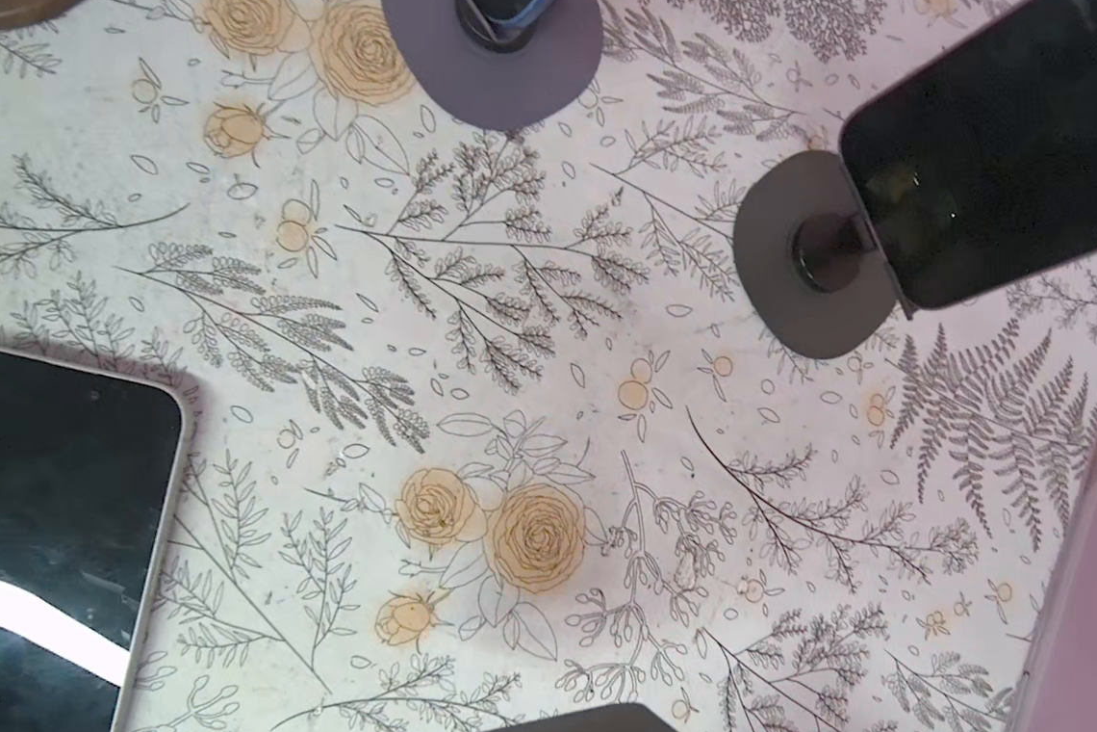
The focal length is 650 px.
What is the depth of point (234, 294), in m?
0.226
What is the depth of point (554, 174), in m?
0.258
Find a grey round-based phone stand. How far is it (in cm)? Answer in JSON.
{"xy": [817, 279], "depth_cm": 28.1}
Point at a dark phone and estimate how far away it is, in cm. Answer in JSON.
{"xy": [9, 605], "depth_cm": 19.9}
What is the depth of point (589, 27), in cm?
26.3
